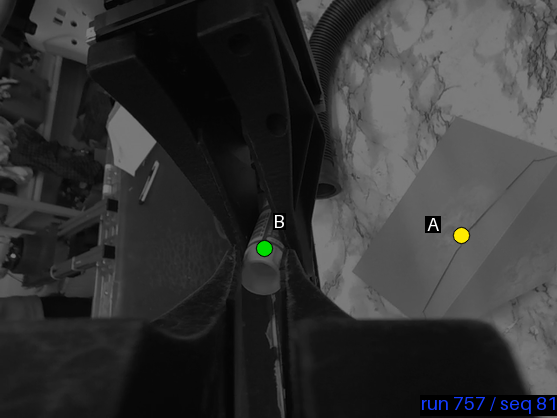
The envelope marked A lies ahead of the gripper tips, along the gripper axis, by 13 cm.
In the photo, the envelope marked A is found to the right of the gripper.
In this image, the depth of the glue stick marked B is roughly 15 cm.
